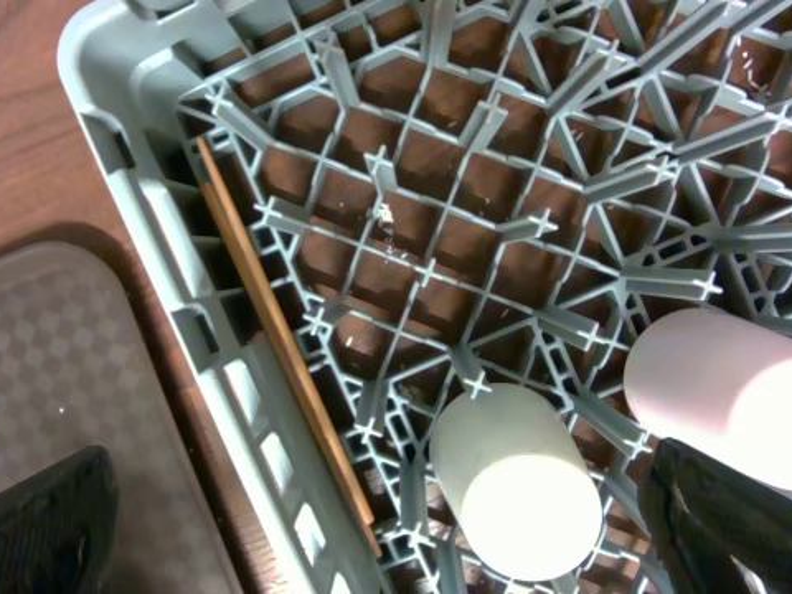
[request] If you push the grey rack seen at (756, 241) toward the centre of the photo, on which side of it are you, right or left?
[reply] right
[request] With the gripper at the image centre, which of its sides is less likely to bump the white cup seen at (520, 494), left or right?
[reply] left
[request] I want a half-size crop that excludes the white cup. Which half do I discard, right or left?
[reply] right
